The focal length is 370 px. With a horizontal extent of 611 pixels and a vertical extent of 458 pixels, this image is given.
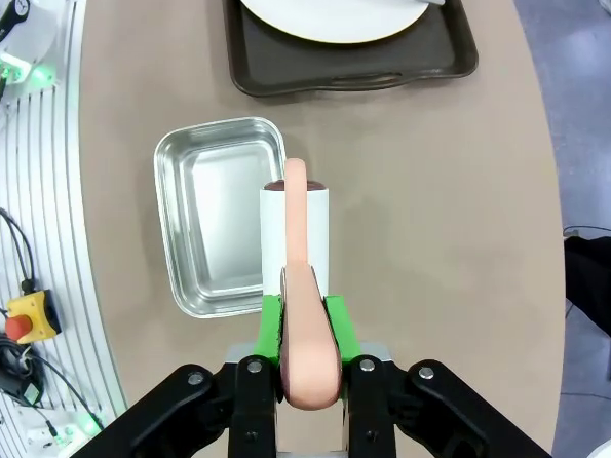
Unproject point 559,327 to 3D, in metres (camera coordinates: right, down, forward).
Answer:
(0.351, 0.136, 0.418)

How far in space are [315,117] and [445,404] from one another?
14.07 inches

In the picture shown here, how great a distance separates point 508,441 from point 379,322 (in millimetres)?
344

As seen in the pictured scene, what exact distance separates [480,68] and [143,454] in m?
0.496

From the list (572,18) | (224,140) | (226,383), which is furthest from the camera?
(572,18)

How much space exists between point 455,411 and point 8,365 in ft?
2.528

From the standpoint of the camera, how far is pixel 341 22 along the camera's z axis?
378mm

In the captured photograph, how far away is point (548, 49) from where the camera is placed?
1.270 m

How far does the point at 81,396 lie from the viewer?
0.543m

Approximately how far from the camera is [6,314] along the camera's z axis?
52.9 centimetres

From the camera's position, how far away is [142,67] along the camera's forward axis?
1.284ft

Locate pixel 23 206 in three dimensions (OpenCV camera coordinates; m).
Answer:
(-0.506, -0.039, 0.529)

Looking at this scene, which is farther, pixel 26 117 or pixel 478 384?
pixel 26 117

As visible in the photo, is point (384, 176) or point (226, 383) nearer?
point (226, 383)

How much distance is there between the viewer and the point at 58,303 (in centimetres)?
53.8

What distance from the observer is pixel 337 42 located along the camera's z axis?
1.235ft

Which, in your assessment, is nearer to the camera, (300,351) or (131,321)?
(300,351)

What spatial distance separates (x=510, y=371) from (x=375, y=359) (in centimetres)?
42.5

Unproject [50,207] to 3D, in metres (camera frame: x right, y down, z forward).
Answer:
(-0.437, -0.036, 0.532)

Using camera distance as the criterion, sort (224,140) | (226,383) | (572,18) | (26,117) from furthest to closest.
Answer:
(572,18), (26,117), (224,140), (226,383)

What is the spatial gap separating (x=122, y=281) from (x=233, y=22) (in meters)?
0.329

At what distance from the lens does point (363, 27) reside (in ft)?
1.240

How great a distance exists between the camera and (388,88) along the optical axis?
403mm
